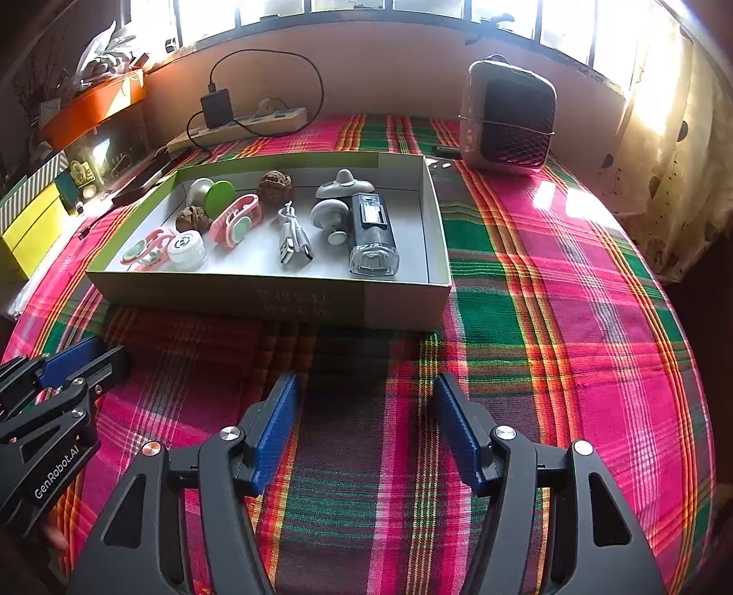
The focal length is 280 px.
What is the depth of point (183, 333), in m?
0.141
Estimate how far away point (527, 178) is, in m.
0.276
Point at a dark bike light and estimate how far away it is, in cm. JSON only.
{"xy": [372, 238], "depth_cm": 15.3}
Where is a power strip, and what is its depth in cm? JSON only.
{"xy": [236, 130], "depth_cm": 35.0}
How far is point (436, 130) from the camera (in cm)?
37.5
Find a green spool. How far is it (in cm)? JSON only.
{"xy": [212, 196], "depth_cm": 18.5}
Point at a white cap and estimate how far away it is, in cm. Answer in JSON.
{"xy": [186, 251], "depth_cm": 15.6}
